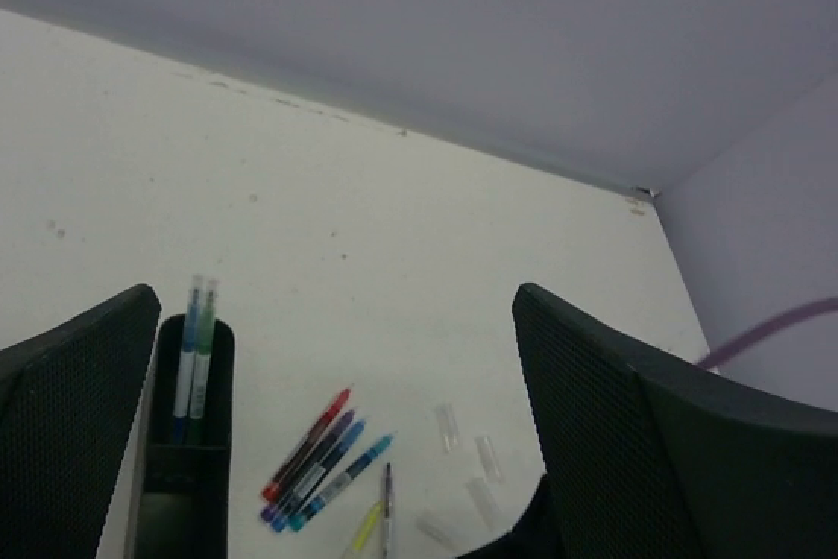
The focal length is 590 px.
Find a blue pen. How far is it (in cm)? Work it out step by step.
Position in the image: (363, 461)
Endpoints: (292, 526), (393, 435)
Size in pixels = √((393 − 292)² + (526 − 435)²) = 136 px
Real size ≈ 11.5 cm
Distance = focal length × real size / size in pixels = 590 × 11.5 / 136 = 49.9 cm
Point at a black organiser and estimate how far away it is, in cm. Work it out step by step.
Position in the image: (181, 524)
Endpoints: (145, 452), (230, 455)
Size in pixels = √((230 − 145)² + (455 − 452)²) = 85 px
Real size ≈ 5.4 cm
Distance = focal length × real size / size in pixels = 590 × 5.4 / 85 = 37.5 cm
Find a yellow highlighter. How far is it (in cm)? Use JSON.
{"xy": [360, 540], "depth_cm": 46.0}
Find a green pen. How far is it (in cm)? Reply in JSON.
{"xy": [205, 327], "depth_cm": 39.4}
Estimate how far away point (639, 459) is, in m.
0.084
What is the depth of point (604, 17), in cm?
67.0
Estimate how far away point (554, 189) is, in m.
0.824
